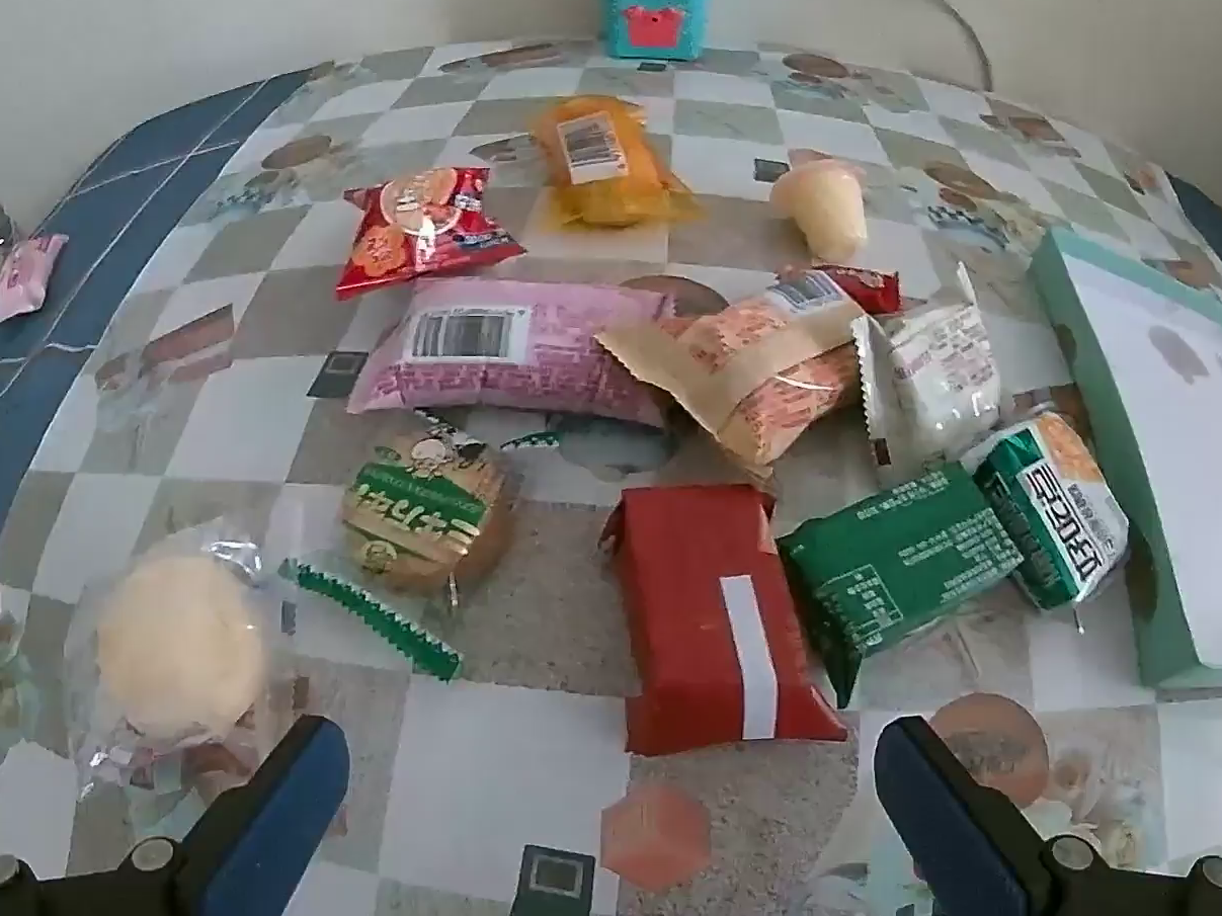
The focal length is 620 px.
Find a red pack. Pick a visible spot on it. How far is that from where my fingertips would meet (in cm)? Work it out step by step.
Where the fingertips would meet: at (607, 705), depth ~ 13.1 cm
Red pack: at (715, 635), depth ~ 15.1 cm
Forward = object depth - fingertip depth = 15.1 - 13.1 = 2.0 cm
Right of the fingertips ~ 2.6 cm
Down from the fingertips ~ -1.2 cm
Distance = sqrt(forward**2 + right**2 + down**2) = sqrt(2.0**2 + 2.6**2 + (-1.2)**2) = 3.5 cm
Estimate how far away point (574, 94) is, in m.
0.33
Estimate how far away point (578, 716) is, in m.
0.17
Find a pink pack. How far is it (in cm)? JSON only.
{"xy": [473, 338], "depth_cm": 18.5}
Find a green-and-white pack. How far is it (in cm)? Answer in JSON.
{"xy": [1036, 471], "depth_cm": 16.9}
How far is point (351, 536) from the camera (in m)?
0.17
